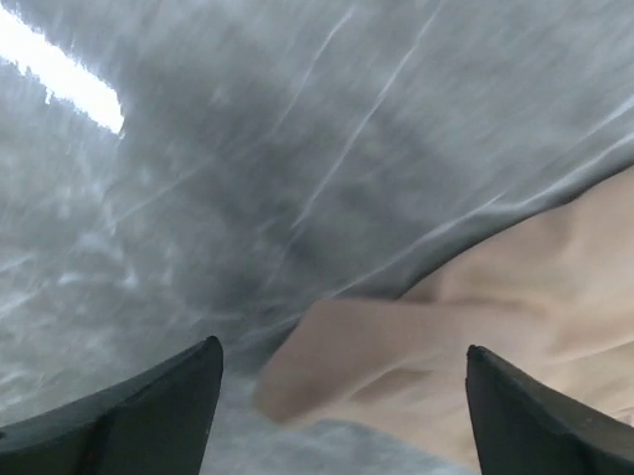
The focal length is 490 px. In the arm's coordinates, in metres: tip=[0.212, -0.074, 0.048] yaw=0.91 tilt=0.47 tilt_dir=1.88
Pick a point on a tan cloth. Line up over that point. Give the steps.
Tan cloth: at (618, 295)
Where the gripper would land: (317, 292)
Offset right in the image ≈ 0.120 m
Offset up in the image ≈ -0.007 m
Image right, in the arm's axes = (cos(yaw), sin(yaw)) = (cos(0.91), sin(0.91)) = (0.614, 0.790)
Image up, in the arm's axes = (-sin(yaw), cos(yaw)) = (-0.790, 0.614)
Move = offset right × image right + offset up × image up = 0.120 × (0.614, 0.790) + (-0.007) × (-0.790, 0.614) = (0.079, 0.091) m
New position = tip + move = (0.212, -0.074) + (0.079, 0.091) = (0.291, 0.017) m
Length of the move = √(0.079² + 0.091²) = 0.121 m
Lined up to begin with (within 0.02 m)? 0.121 ≥ 0.02, so no
